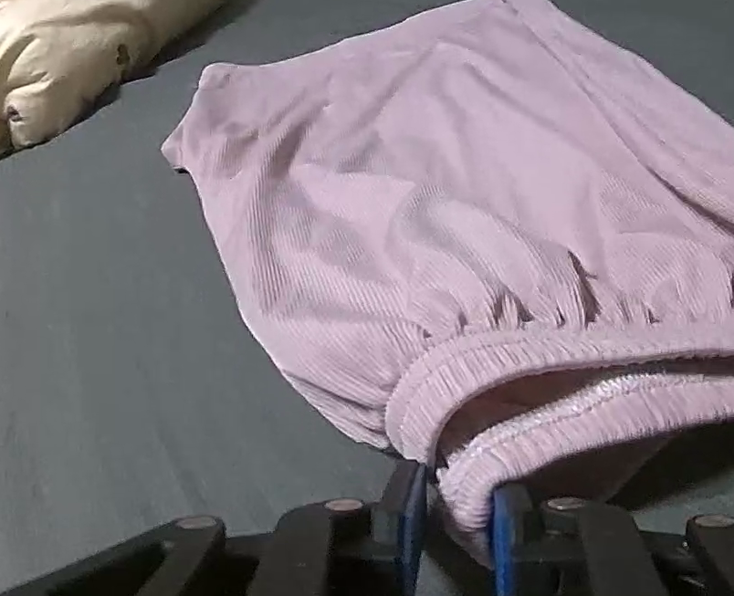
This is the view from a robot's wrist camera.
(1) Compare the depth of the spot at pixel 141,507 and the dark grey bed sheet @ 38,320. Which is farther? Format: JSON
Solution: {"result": "dark grey bed sheet @ 38,320"}
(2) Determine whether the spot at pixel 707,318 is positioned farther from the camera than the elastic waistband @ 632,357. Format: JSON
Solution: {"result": true}
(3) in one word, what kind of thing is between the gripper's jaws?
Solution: clothing
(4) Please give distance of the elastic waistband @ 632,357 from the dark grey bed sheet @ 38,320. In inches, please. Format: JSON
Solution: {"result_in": 12}
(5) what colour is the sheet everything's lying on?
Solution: dark grey
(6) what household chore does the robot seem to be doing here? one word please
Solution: folding
